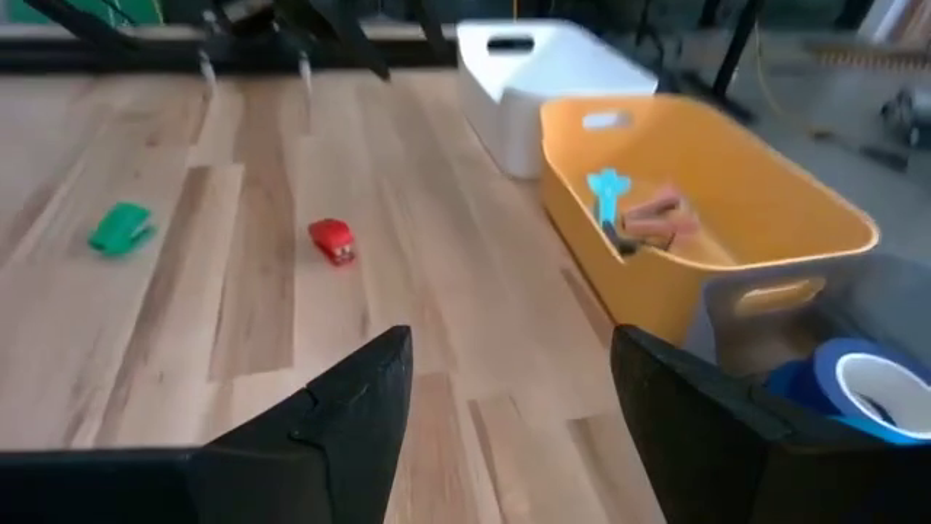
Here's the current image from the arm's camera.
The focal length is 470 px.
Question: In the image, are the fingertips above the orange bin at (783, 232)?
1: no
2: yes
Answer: 1

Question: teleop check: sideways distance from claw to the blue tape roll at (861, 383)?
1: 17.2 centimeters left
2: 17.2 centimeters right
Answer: 2

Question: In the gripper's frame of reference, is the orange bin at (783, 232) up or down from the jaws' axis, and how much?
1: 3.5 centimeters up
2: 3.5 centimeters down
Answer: 2

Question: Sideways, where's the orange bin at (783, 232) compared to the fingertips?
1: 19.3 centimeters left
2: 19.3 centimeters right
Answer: 2

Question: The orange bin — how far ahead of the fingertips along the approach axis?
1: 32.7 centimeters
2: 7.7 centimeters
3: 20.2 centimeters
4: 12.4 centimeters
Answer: 3

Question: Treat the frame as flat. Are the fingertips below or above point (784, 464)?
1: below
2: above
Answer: 2

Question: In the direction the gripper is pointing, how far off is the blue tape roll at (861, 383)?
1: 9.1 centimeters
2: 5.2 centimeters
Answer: 1

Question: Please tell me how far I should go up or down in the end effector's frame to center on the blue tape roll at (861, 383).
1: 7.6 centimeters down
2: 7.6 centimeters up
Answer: 1

